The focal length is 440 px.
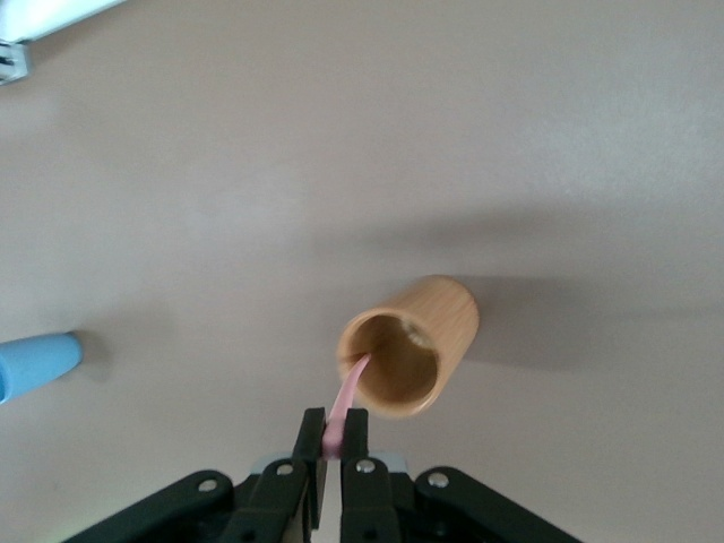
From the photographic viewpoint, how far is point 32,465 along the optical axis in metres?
0.779

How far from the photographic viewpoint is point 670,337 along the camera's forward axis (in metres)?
0.346

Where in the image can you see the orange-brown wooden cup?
(410, 345)

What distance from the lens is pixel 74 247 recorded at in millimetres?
619

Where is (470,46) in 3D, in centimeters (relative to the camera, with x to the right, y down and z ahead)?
(8.8, -19.0, 36.5)

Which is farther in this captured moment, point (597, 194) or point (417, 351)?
point (417, 351)

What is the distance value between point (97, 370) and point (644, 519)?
704 millimetres

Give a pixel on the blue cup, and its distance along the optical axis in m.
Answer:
[34,364], 0.589 m

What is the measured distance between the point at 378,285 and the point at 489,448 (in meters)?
0.193

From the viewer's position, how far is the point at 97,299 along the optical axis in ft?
2.029

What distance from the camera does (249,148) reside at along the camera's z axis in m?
0.471

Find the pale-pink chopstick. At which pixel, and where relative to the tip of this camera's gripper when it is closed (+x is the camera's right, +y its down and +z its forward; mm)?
(348, 398), offset (4, -8, 18)

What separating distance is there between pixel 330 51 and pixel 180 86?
0.193m

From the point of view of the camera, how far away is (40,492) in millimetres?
787

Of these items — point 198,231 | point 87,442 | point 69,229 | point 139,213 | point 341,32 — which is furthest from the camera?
point 87,442

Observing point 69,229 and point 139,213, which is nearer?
point 139,213

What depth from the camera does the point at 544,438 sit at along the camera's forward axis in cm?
40.2

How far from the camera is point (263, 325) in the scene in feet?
1.668

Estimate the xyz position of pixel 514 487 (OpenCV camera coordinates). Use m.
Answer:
(0.145, 0.208, 0.423)

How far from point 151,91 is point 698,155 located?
0.547 m
